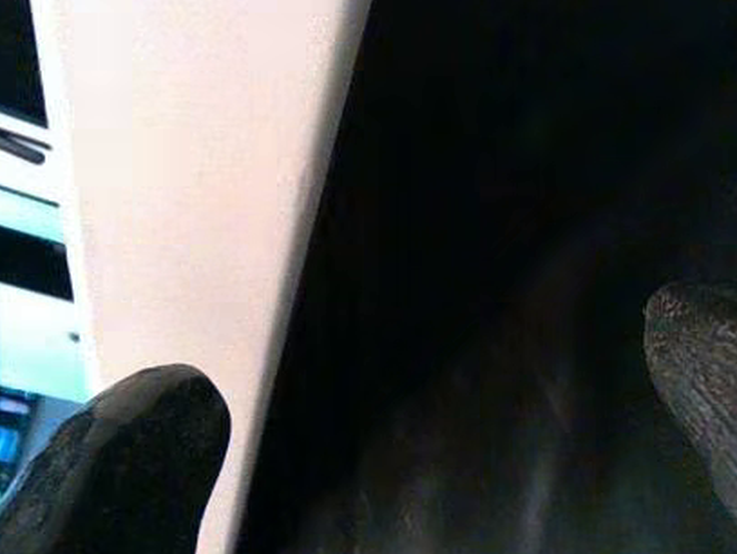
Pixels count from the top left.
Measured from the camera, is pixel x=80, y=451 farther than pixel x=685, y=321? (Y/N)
N.
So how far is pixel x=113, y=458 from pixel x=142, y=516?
0.3 inches.
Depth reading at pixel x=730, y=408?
3.2 inches.
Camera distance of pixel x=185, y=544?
3.4 inches.
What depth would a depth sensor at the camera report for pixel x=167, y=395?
3.4 inches.
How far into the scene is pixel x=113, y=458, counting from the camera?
2.8 inches.
